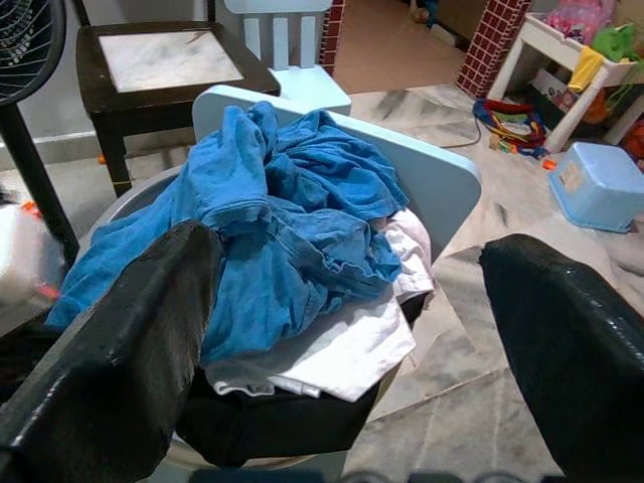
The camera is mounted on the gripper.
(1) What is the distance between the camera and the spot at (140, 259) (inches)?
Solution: 3.1 inches or so.
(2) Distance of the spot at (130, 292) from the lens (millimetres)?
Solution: 68 millimetres or so.
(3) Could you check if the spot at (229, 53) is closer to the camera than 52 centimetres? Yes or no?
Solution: no
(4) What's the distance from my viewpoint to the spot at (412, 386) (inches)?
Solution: I'd estimate 38.9 inches.
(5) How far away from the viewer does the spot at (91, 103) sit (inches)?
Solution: About 32.2 inches from the camera.
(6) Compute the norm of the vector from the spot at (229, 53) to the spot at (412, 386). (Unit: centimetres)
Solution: I'd say 94.3 centimetres.
